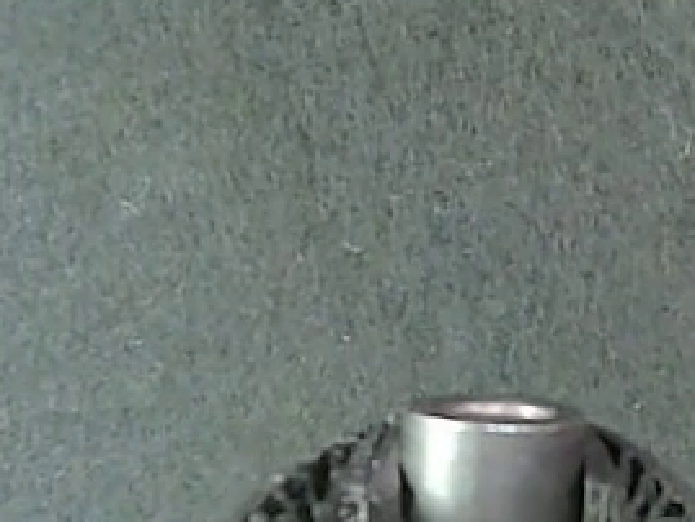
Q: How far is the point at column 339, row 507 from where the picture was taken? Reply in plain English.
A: Relative to the camera, the point at column 339, row 507 sits at a depth of 12.0 centimetres.
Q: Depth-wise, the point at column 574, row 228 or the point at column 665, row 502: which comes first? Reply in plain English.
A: Looking at the point at column 574, row 228 and the point at column 665, row 502, the camera sits closer to the point at column 665, row 502.
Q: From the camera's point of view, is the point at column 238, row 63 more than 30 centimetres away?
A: No
